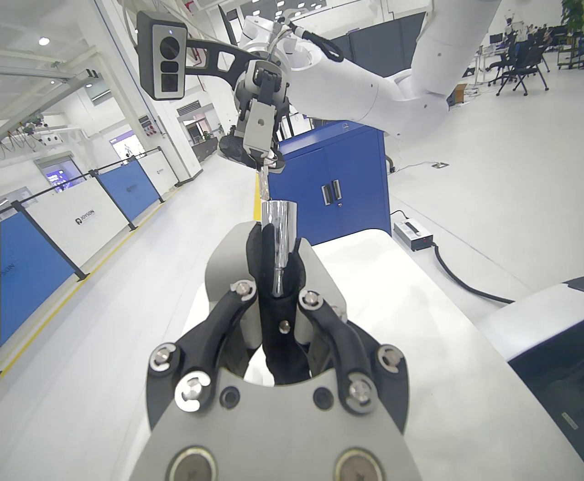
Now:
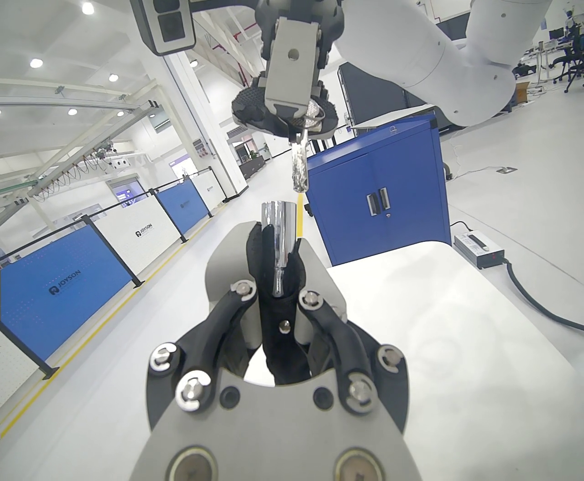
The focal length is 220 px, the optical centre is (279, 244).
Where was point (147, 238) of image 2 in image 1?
[89, 226]
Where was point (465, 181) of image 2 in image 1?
[405, 174]
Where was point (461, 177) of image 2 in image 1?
[402, 170]
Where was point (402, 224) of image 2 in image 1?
[351, 213]
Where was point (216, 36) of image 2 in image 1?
[165, 4]
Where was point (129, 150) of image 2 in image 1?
[61, 124]
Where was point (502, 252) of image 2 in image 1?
[431, 237]
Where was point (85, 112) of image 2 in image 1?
[9, 80]
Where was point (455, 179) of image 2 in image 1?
[397, 172]
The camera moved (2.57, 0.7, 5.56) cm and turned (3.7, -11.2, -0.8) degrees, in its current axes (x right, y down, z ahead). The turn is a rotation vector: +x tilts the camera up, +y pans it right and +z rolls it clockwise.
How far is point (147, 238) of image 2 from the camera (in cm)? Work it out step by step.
In image 1: (89, 226)
Lens distortion: too large to triangulate
Depth ≈ 351.8 cm
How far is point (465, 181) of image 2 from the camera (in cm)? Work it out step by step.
In image 1: (405, 174)
Lens distortion: too large to triangulate
Depth ≈ 193.3 cm
